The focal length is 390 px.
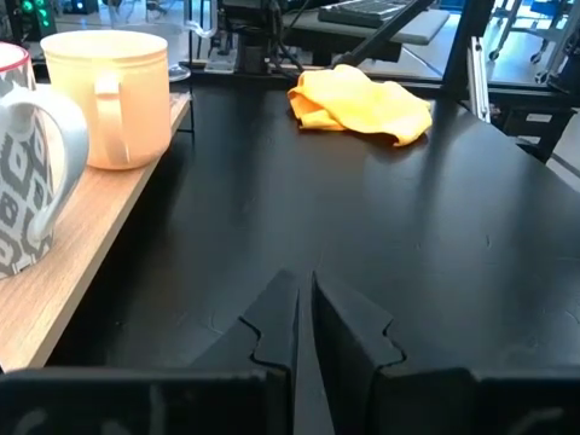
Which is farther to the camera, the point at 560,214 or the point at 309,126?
the point at 309,126

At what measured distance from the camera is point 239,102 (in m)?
0.624

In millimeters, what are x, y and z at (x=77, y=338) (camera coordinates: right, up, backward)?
(-126, -72, -224)

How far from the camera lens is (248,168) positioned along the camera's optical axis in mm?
430

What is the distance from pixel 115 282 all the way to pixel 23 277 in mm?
97

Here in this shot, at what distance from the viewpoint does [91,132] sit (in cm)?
26.0

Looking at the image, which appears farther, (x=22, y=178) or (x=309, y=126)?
(x=309, y=126)

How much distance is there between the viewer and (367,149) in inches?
19.91

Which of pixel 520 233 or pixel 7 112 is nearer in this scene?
pixel 7 112

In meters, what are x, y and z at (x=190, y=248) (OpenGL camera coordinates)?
(-0.079, -0.024, -0.305)

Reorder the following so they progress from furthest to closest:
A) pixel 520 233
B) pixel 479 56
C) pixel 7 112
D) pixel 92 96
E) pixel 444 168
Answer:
1. pixel 479 56
2. pixel 444 168
3. pixel 520 233
4. pixel 92 96
5. pixel 7 112

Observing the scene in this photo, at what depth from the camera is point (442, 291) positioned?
294 mm

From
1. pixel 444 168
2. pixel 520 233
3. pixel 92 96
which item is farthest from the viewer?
pixel 444 168

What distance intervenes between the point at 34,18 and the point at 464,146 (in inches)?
210.74

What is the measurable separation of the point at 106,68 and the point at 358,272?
0.226 m

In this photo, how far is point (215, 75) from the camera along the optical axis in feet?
2.227

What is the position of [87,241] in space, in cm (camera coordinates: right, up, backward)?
(-10.7, -1.2, -20.0)

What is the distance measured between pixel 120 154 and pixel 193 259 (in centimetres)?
9.3

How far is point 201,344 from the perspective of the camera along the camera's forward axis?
0.231m

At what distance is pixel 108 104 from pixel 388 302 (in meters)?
0.231

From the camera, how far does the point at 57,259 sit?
0.603ft

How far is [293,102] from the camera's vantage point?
1.871ft

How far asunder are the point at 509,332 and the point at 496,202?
0.188 meters
